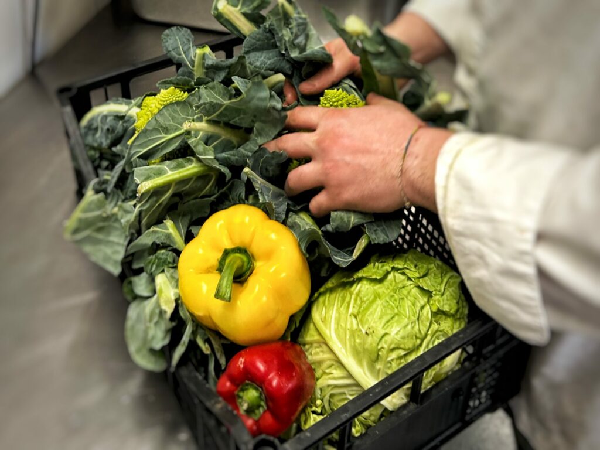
> Give me the range from the camera to the red bell pepper seen at (268,386).
[a] 114.4 centimeters [b] 65.6 centimeters
[b] 65.6 centimeters
> Give me the range from the camera to the cuff of sleeve seen at (497,224).
[a] 58.9 centimeters [b] 35.3 centimeters
[a] 58.9 centimeters
> Give me the range from the camera to the yellow bell pepper seen at (244,275).
[a] 23.0 centimeters [b] 39.6 centimeters [c] 68.2 centimeters
[c] 68.2 centimeters
> Give me the range from the camera to the thin cord bracelet.
[a] 97.7 centimeters [b] 65.8 centimeters
[b] 65.8 centimeters
> Give me the range from the camera to the romanesco floret seen at (156,106).
[a] 120.1 centimeters [b] 73.0 centimeters
[b] 73.0 centimeters
> Give me the range from the camera to the green cabbage.
[a] 68.9 centimeters [b] 42.5 centimeters [c] 111.6 centimeters [d] 26.2 centimeters
[a] 68.9 centimeters
> How long is it, the thin cord bracelet?
[a] 6.6 centimeters [b] 10.8 centimeters [c] 17.8 centimeters [d] 29.3 centimeters
[a] 6.6 centimeters
